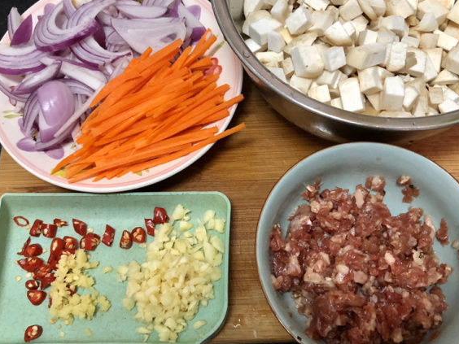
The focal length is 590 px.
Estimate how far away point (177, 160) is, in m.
0.416
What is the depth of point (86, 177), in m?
0.413
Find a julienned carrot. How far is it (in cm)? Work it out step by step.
Pixel: (152, 114)
Opposite edges: (53, 171), (217, 75)
Size in pixels = sqrt((217 - 53)^2 + (171 - 75)^2) = 190 px
Actual size: about 13.7 cm
Depth = focal length * actual size / size in pixels = 590 * 13.7 / 190 = 42.5 cm
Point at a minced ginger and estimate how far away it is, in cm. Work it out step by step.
Pixel: (72, 283)
Opposite edges: (71, 323), (77, 250)
Size in pixels = sqrt((77 - 71)^2 + (323 - 250)^2) = 73 px
Actual size: about 5.1 cm
Depth = focal length * actual size / size in pixels = 590 * 5.1 / 73 = 41.2 cm
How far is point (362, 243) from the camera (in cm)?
38.3
